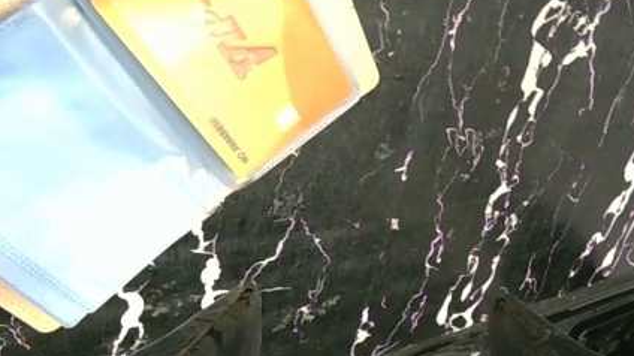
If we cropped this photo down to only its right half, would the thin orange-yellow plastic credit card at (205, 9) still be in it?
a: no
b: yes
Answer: a
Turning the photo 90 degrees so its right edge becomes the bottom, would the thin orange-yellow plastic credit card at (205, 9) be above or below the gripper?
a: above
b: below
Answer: a
